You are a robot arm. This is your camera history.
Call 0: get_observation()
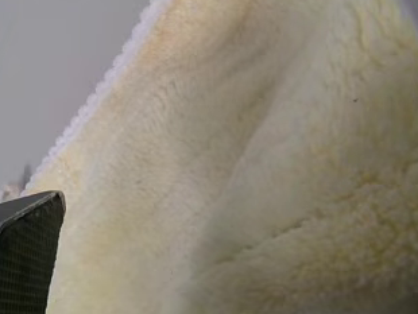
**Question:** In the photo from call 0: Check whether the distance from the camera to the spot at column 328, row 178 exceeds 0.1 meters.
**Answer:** no

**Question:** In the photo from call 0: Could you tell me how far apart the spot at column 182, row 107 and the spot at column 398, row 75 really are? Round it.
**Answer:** 0.06 meters

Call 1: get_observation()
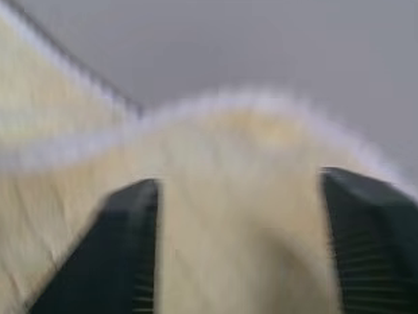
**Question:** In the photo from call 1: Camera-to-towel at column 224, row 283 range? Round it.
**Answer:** 0.12 meters

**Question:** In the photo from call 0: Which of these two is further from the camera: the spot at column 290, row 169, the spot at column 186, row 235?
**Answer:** the spot at column 186, row 235

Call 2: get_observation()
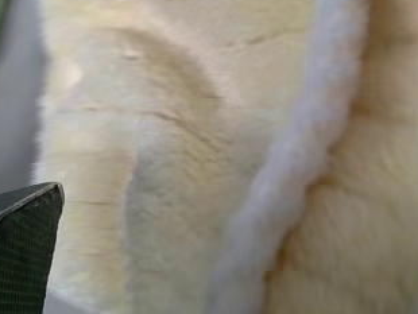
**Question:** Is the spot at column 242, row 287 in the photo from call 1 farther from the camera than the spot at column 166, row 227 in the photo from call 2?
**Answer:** yes

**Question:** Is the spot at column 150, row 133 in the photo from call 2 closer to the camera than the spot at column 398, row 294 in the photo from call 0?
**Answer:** no

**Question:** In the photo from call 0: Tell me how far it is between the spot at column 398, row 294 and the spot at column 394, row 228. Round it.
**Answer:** 0.01 meters

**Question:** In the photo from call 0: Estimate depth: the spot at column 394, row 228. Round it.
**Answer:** 0.06 meters

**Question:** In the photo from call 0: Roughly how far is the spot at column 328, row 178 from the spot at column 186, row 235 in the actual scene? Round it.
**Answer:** 0.05 meters

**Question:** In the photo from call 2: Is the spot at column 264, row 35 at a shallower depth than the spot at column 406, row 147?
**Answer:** no

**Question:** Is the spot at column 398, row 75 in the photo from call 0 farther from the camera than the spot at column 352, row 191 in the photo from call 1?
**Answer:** no

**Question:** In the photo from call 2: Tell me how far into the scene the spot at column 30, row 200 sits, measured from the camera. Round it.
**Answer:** 0.08 meters

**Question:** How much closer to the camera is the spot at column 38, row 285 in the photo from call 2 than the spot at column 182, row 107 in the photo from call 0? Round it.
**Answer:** 0.04 meters

